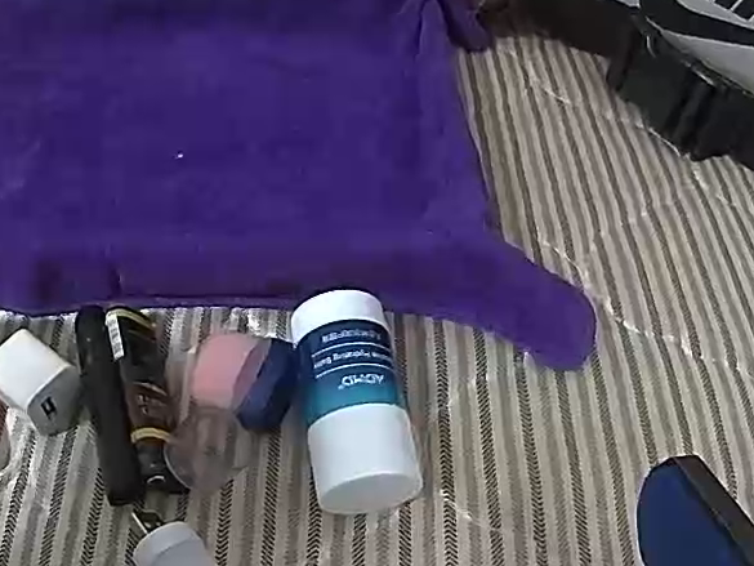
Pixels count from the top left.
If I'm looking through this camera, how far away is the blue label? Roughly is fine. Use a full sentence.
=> The camera sees the blue label at a depth of 27 centimeters.
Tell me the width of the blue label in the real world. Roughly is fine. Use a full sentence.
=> The breadth of the blue label is about 3 centimeters.
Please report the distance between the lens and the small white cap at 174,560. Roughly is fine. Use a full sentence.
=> The range from the camera to the small white cap at 174,560 is 24 centimeters.
